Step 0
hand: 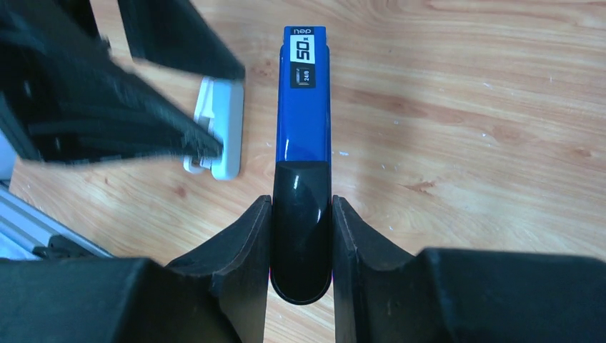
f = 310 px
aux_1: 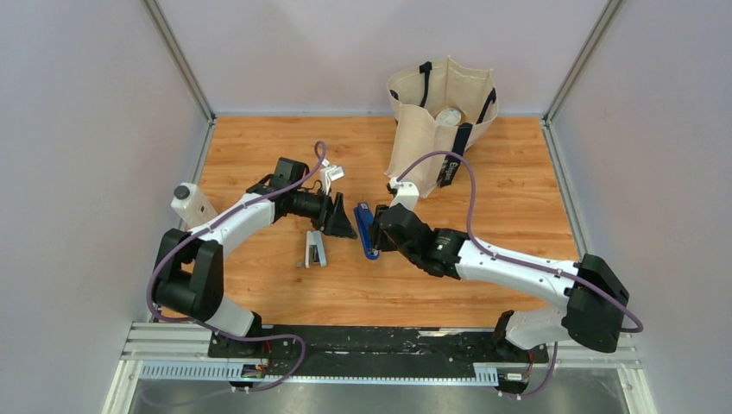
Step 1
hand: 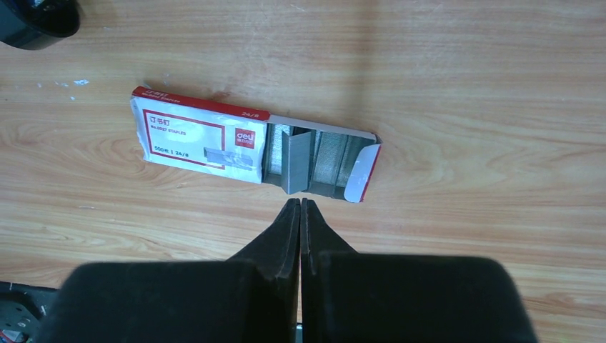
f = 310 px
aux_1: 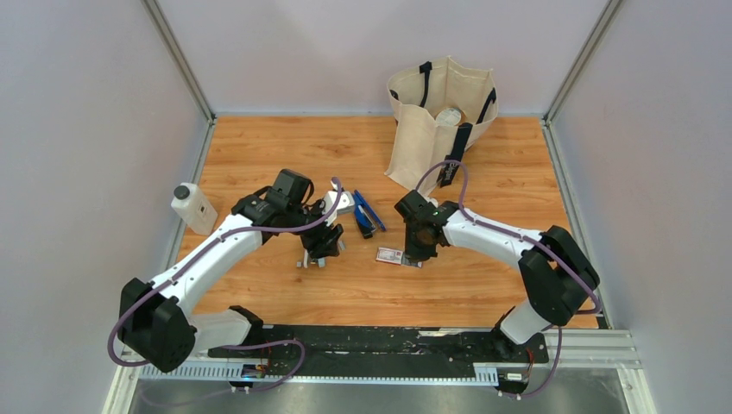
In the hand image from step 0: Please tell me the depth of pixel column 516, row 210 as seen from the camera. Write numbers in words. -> twenty-three centimetres
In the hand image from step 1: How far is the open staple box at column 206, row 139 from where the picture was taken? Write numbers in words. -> fifteen centimetres
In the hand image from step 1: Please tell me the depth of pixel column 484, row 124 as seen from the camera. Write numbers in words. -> fourteen centimetres
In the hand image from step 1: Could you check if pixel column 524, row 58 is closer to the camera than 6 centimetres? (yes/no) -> no
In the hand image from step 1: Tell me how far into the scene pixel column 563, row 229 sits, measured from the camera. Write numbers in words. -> seventeen centimetres
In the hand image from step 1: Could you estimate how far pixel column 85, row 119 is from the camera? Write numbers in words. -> seventeen centimetres
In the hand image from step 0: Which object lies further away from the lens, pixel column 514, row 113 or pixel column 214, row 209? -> pixel column 214, row 209
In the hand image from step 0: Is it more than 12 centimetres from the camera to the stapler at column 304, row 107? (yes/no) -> yes
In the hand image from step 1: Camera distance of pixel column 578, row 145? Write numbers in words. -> fourteen centimetres
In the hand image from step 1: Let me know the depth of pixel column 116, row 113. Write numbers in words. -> seventeen centimetres
